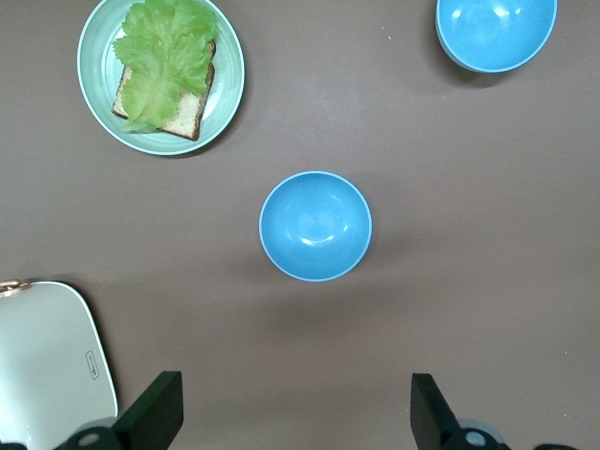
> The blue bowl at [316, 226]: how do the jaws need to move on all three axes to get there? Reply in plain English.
In the tool frame, the blue bowl at [316, 226] is offset from the fingertips by 0.1 centimetres right, 4.4 centimetres up and 34.0 centimetres forward.
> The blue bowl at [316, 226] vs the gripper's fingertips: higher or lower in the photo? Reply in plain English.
The blue bowl at [316, 226] is higher in the photo.
